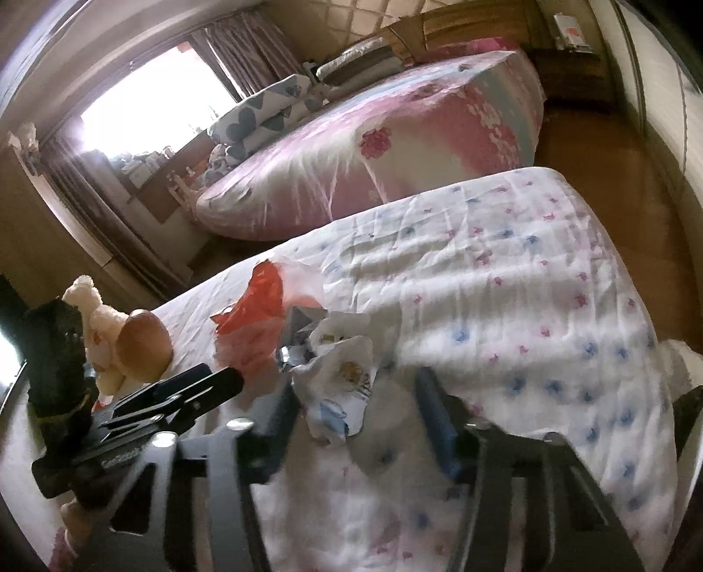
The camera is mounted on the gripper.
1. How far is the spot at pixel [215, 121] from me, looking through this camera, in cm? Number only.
118.6
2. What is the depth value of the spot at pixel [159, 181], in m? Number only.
1.749
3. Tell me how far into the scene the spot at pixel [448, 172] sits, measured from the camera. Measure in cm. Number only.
39.8
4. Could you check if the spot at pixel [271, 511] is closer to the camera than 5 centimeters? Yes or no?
no
